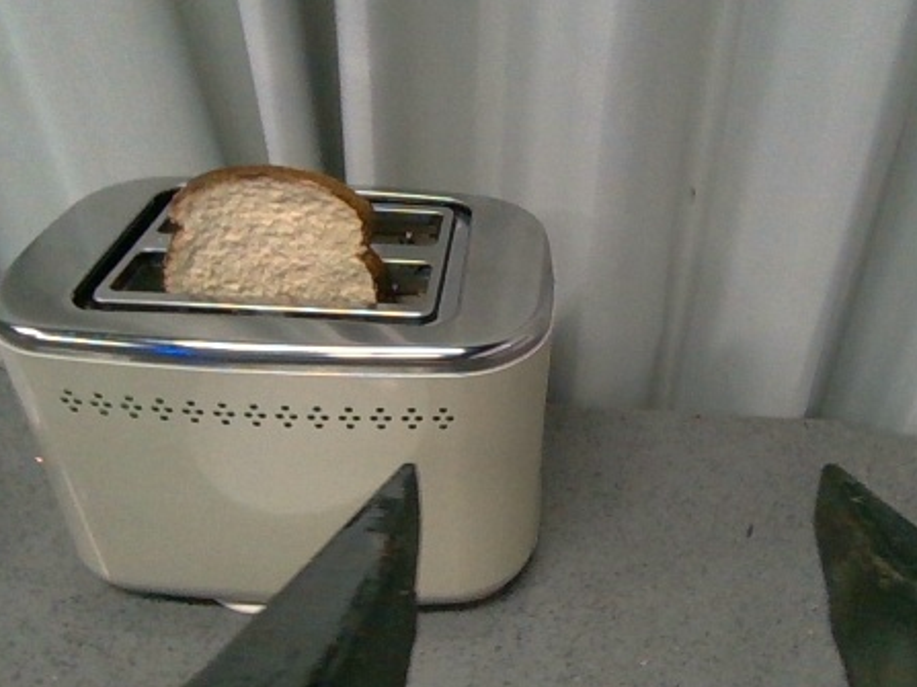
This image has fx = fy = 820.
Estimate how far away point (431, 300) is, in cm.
36.8
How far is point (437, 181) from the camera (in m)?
0.56
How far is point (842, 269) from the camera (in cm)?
53.7
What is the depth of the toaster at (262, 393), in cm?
36.1
